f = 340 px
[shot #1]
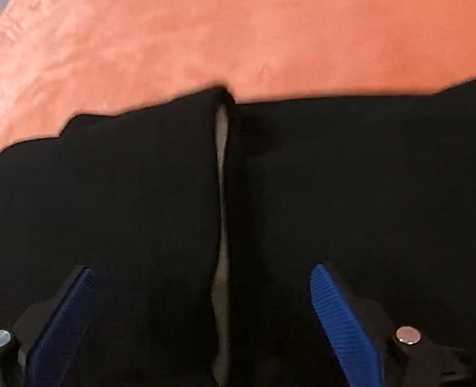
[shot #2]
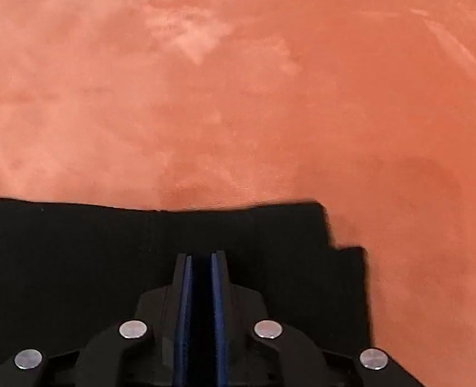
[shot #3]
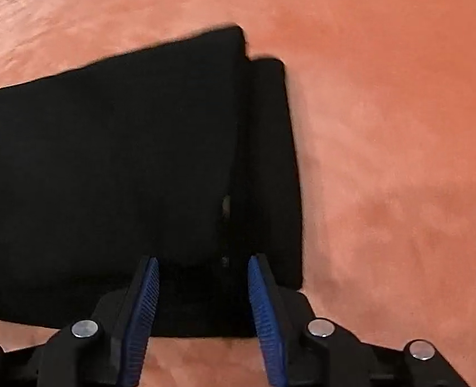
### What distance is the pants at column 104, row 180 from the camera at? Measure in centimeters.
18.3 cm

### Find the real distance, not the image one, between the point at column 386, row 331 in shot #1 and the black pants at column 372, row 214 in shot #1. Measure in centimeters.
9.2 cm

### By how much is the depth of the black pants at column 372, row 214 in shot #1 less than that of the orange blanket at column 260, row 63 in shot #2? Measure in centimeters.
7.3 cm

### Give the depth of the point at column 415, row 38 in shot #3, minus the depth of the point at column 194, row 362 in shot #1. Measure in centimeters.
9.0 cm

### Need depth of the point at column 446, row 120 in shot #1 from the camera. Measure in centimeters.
16.4 cm

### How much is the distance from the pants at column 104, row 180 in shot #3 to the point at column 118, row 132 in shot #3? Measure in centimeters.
3.3 cm

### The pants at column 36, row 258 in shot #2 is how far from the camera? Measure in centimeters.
16.1 cm

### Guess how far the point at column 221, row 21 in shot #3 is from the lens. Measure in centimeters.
30.5 cm

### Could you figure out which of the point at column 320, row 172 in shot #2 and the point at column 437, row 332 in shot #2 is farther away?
The point at column 320, row 172 in shot #2

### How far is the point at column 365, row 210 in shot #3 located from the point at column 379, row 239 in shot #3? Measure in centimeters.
1.9 cm

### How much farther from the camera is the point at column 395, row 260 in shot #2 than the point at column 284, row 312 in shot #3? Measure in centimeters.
7.5 cm

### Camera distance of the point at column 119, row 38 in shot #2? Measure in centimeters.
26.6 cm

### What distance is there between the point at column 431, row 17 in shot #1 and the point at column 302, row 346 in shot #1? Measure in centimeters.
23.4 cm

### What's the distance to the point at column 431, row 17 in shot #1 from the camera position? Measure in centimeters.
20.1 cm

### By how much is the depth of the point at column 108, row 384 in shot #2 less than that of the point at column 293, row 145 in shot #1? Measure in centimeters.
13.3 cm

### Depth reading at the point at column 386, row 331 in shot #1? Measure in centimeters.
7.8 cm

